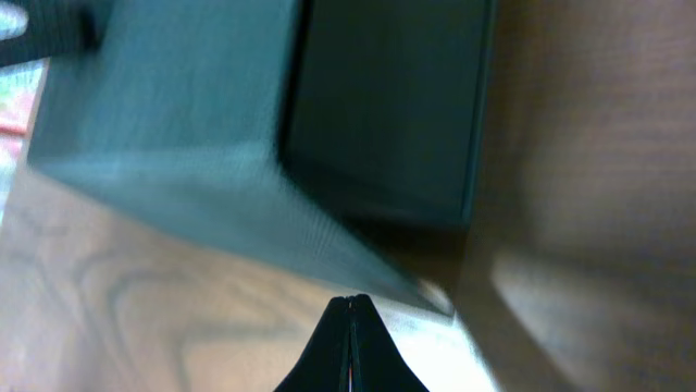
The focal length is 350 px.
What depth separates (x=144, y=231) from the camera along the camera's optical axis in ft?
0.872

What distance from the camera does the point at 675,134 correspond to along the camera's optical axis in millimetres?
87

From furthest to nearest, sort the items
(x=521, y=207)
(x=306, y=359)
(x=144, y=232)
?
(x=144, y=232) > (x=521, y=207) > (x=306, y=359)

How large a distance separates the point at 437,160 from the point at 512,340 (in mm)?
56

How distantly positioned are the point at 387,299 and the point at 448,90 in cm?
7.3

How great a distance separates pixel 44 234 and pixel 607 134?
589mm

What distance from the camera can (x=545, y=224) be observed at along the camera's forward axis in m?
0.101

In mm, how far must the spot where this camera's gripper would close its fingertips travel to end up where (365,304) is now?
11

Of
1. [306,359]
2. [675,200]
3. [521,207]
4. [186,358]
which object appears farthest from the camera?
[186,358]

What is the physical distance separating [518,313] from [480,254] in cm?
2.0

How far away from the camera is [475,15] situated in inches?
4.50

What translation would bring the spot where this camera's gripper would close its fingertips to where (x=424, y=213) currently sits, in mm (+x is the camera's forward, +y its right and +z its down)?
(5, 23, -29)

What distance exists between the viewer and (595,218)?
94mm

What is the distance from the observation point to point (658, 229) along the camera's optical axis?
85 millimetres

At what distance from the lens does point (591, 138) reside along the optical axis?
0.098 metres

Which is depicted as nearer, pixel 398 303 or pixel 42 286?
pixel 398 303

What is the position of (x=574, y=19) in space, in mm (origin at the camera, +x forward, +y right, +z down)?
(106, 70, -53)

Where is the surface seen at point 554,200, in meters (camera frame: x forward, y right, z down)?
(0.101, 0.060, 0.002)

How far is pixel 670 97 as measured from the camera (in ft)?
0.291

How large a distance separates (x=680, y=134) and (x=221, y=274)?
195mm

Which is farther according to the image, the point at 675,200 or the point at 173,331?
the point at 173,331

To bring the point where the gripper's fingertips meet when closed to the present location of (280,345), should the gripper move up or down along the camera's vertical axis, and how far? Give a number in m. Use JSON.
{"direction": "down", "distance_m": 0.032}

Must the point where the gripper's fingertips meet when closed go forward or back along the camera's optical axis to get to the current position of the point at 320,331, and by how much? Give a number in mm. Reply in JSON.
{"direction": "back", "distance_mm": 20}

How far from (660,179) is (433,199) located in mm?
55

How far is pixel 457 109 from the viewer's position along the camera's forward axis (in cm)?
10.7

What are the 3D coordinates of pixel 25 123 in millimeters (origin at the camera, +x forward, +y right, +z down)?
(865, -790, -175)
